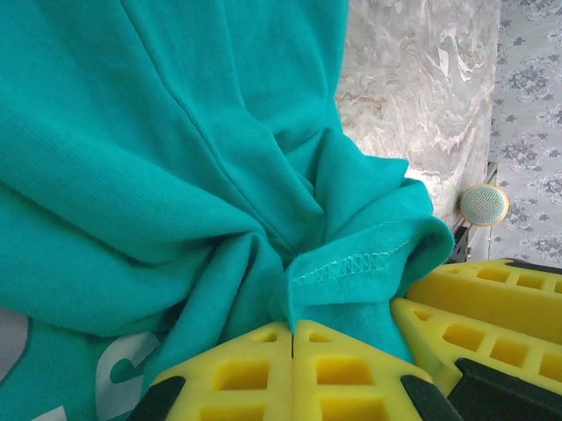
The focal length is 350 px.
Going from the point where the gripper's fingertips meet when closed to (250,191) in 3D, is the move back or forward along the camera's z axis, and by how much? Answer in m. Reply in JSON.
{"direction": "forward", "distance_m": 0.020}

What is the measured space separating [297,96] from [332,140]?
0.024 m

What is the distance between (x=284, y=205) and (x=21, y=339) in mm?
80

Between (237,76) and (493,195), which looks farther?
(493,195)

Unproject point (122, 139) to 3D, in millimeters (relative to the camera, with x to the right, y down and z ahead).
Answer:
(-41, -18, 87)

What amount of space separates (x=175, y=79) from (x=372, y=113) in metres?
0.163

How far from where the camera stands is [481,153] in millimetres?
492

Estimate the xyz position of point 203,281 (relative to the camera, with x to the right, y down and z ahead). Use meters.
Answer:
(-0.023, 0.020, 0.098)

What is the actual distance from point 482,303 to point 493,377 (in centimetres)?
4.5

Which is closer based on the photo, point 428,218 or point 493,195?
point 428,218

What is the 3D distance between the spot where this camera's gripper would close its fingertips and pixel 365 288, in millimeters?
26

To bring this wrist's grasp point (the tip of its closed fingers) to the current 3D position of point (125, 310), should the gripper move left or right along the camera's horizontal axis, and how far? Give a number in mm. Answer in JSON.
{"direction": "left", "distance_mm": 39}

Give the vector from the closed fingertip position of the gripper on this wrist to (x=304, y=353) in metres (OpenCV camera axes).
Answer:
(0.003, -0.006, -0.023)

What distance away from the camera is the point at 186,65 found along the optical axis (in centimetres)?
9.2

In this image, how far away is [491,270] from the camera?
0.133 metres

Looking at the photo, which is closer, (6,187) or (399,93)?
(6,187)

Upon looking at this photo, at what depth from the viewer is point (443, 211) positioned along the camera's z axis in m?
0.388

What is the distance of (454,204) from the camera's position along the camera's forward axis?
16.56 inches

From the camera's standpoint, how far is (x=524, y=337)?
0.314ft

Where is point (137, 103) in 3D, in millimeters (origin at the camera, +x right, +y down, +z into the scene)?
(-37, -27, 85)

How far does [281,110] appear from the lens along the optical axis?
130 mm

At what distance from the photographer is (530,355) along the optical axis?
0.089 metres

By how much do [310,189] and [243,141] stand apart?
0.123 ft

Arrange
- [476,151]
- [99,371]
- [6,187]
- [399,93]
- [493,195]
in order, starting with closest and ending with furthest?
1. [6,187]
2. [99,371]
3. [399,93]
4. [493,195]
5. [476,151]

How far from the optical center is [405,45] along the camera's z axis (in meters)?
0.246

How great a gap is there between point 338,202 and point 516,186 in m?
0.612

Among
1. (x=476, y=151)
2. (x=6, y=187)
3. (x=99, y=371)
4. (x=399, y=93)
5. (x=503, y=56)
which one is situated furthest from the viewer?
(x=503, y=56)
